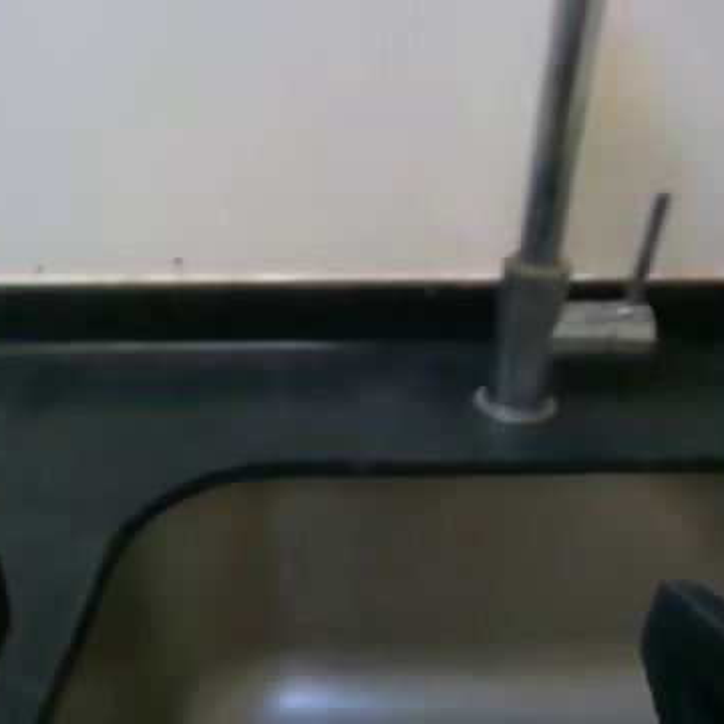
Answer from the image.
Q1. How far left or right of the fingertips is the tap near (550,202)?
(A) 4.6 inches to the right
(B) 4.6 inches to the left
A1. A

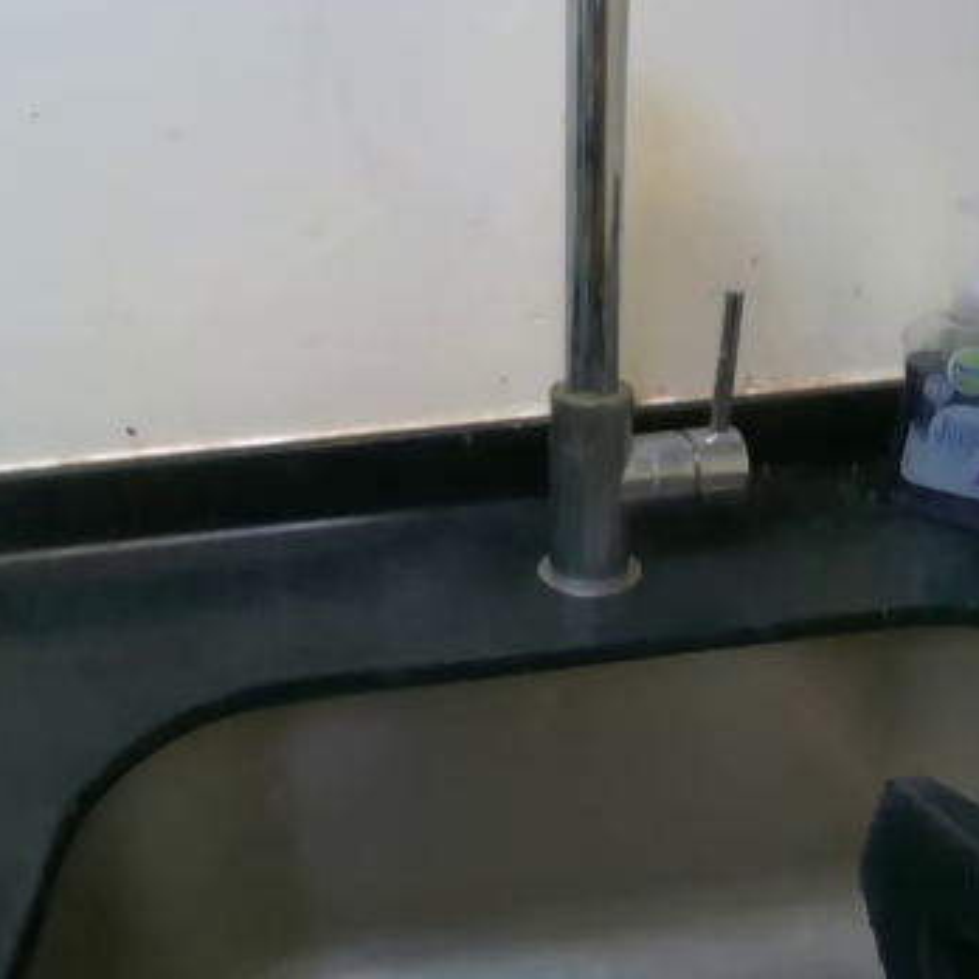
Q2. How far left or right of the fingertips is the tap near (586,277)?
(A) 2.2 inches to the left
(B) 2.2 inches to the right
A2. B

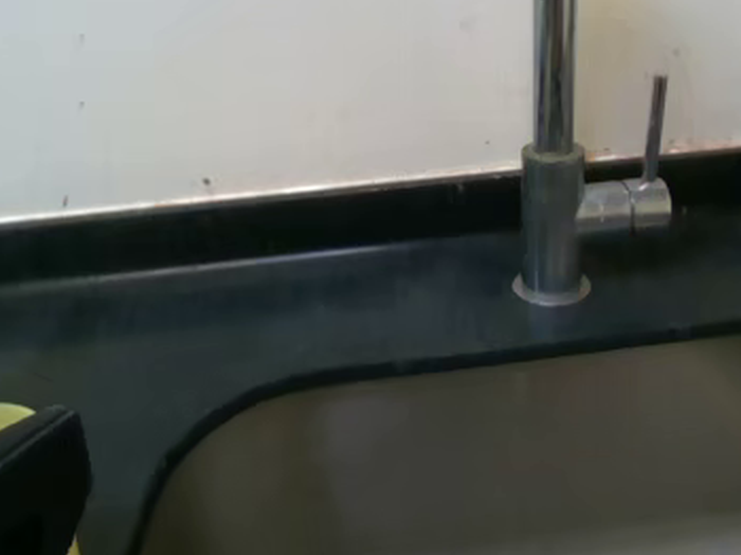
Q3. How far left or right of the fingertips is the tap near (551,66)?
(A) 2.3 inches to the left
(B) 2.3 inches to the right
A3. B

